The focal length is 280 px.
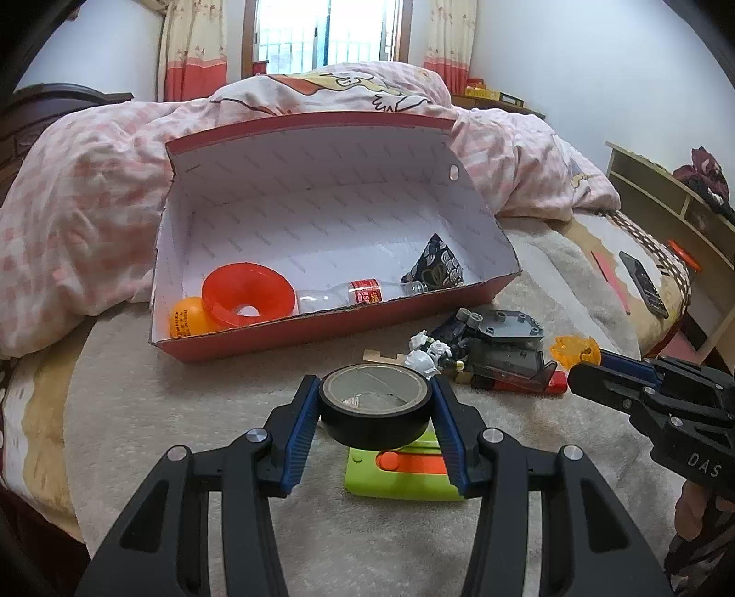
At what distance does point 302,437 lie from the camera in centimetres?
8.6

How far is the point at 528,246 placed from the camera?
1.070ft

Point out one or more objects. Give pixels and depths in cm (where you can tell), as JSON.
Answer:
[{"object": "phone", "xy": [643, 285]}, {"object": "red box", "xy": [322, 329], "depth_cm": 18.6}, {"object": "orange funnel", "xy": [248, 301], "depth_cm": 20.7}, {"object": "dark patterned pouch", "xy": [434, 269], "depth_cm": 21.4}, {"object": "clear bottle", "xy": [340, 296]}, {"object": "orange ball", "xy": [186, 317], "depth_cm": 15.7}]

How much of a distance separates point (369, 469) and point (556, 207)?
0.483 metres

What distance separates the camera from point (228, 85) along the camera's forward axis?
252 millimetres

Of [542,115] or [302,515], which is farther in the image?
[542,115]

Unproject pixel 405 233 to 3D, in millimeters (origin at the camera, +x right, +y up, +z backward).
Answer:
(32, 73, -268)

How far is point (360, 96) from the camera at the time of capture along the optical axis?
0.271 m

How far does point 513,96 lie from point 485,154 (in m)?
2.409

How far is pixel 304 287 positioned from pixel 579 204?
0.709m

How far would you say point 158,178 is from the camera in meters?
0.194

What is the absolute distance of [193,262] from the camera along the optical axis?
21.6 centimetres

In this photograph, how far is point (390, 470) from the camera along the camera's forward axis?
12.8cm

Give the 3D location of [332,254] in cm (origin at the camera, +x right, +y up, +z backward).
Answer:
(-3.6, 4.7, -24.3)

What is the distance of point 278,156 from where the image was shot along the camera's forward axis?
8.88 inches

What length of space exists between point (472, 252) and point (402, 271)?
0.081 metres

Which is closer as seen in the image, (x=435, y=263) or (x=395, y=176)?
(x=435, y=263)

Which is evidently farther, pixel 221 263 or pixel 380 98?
pixel 380 98
